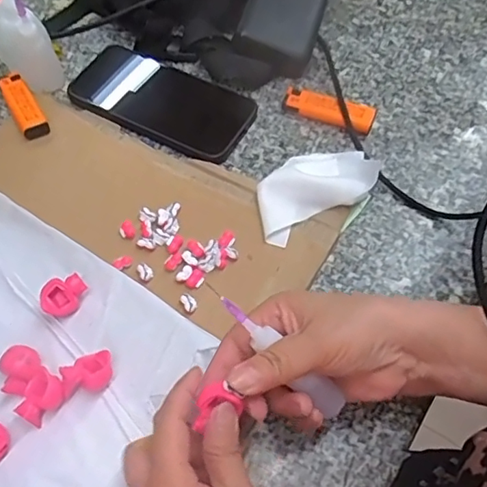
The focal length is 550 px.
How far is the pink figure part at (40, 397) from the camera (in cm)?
34.7
